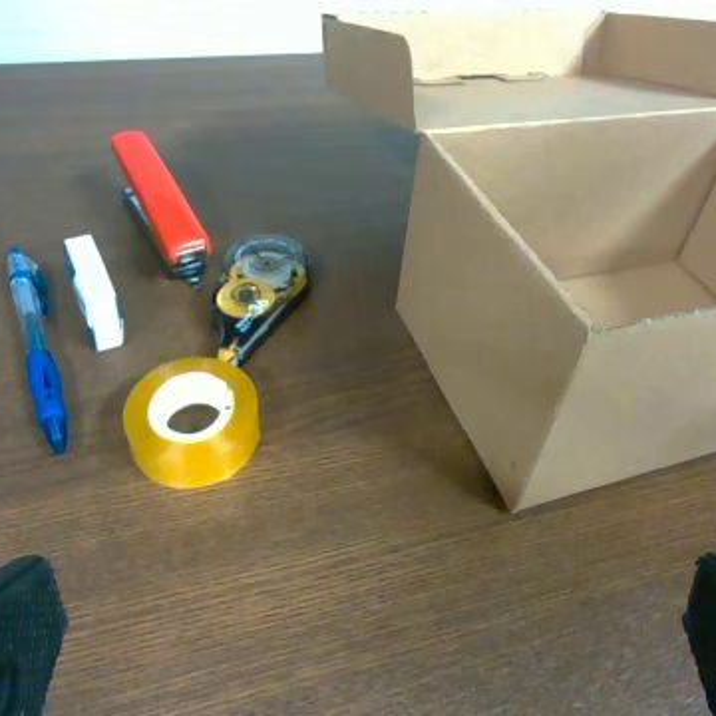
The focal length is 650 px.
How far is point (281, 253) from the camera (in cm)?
34.9
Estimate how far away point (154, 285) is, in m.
0.343
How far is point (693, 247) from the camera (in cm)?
38.6
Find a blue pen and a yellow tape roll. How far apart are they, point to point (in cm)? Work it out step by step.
Blue pen: at (26, 277), depth ≈ 32.2 cm
Yellow tape roll: at (189, 460), depth ≈ 25.1 cm
Gap in the image plane ≈ 13.1 cm
Depth gap = 32.2 - 25.1 = 7.1 cm
Total distance = sqrt(gap in the image plane^2 + depth gap^2) = sqrt(13.1^2 + 7.1^2) = 14.9 cm
